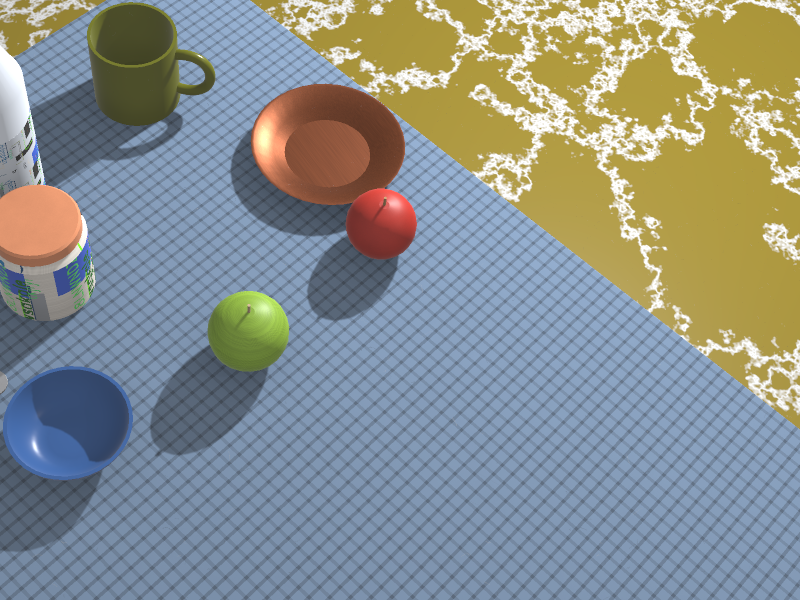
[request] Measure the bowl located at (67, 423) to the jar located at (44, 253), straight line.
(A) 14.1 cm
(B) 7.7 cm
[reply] (A)
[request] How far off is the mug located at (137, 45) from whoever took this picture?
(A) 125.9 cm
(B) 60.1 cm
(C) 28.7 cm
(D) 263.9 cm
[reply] (A)
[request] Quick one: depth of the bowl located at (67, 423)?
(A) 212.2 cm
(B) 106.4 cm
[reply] (B)
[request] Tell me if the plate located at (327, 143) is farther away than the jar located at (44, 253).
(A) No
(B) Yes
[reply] (B)
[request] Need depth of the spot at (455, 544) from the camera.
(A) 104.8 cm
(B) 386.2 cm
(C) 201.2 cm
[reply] (A)
